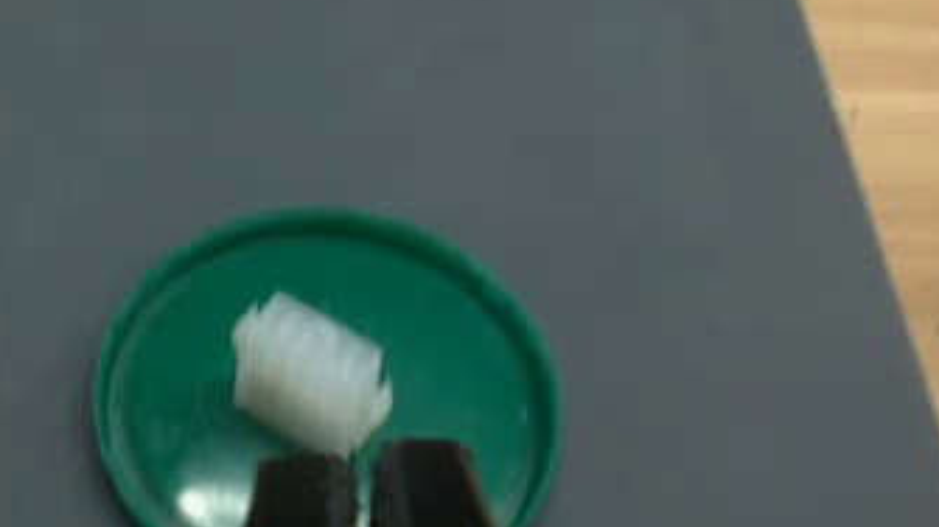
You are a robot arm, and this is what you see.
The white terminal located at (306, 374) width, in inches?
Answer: 1 inch
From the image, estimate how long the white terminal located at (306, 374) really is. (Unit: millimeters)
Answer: 32 millimeters
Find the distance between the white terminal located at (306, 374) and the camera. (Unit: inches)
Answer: 12 inches
